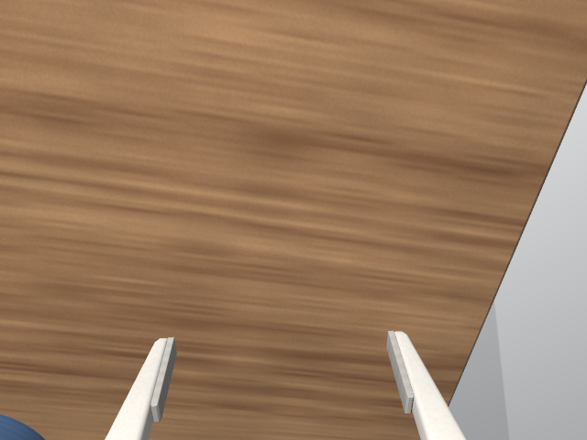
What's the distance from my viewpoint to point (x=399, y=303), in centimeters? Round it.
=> The camera sees point (x=399, y=303) at a depth of 18 centimeters.
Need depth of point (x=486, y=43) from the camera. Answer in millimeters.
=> The distance between the lens and point (x=486, y=43) is 141 millimeters.
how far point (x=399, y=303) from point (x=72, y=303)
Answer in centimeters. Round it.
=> The 3D distance between point (x=399, y=303) and point (x=72, y=303) comes to 11 centimeters.
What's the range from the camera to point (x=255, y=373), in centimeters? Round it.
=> Point (x=255, y=373) sits 19 centimeters from the camera.
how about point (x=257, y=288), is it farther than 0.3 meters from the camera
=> no
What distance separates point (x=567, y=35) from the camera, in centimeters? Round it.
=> The z-distance from the camera to point (x=567, y=35) is 14 centimeters.
